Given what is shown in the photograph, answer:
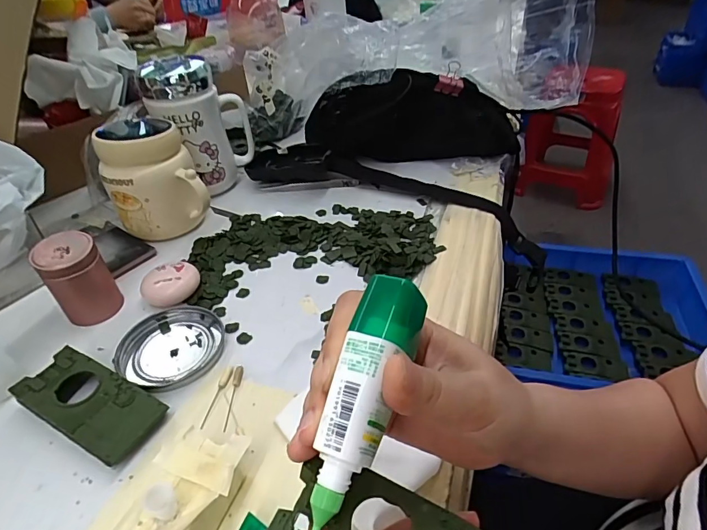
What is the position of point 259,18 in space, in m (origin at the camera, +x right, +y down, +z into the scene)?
(-0.176, -0.464, 0.837)

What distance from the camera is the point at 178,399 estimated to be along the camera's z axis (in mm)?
319

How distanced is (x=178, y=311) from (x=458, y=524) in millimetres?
286

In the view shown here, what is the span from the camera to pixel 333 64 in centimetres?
51.5

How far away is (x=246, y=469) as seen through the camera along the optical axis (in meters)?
0.28

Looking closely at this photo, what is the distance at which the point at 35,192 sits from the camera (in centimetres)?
42.0

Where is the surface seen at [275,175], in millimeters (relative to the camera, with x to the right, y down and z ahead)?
(-93, -108, 534)

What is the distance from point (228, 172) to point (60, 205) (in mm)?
199

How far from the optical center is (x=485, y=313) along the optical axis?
369mm

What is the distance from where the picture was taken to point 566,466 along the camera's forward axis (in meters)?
0.26

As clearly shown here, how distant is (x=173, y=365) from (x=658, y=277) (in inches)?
37.24

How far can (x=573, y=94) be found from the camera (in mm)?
529

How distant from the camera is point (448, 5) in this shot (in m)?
0.54

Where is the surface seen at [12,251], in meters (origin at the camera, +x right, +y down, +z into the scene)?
(-0.297, -0.012, 0.395)

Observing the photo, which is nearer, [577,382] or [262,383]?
[262,383]

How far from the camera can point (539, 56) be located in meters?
0.56

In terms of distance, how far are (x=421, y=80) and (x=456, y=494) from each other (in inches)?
17.87

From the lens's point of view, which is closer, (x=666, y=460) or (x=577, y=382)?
(x=666, y=460)

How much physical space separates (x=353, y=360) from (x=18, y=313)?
1.289 feet

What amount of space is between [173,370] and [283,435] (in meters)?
0.11

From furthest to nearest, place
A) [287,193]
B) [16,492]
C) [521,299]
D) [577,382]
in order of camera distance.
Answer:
1. [521,299]
2. [577,382]
3. [287,193]
4. [16,492]

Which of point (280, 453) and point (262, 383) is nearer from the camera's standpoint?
point (280, 453)

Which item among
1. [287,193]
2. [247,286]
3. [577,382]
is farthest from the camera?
[577,382]
